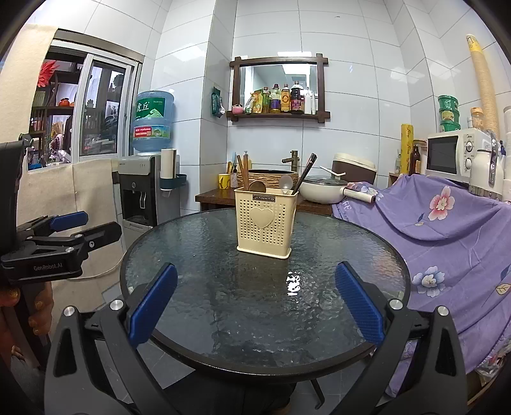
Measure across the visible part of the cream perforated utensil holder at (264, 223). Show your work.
Real size ~ 13.6 cm
Edge pixels: (236, 218), (292, 225)
Apparent size = sqrt((292 - 236)**2 + (225 - 218)**2) = 56 px
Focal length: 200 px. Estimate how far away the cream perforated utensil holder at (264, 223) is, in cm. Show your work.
Distance from the camera = focal length * real size / apparent size = 200 * 13.6 / 56 = 48.6 cm
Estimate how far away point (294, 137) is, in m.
1.384
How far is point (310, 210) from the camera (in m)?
0.997
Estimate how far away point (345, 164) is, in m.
1.102
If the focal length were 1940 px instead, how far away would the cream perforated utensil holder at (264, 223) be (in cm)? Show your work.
Distance from the camera = focal length * real size / apparent size = 1940 * 13.6 / 56 = 471.1 cm
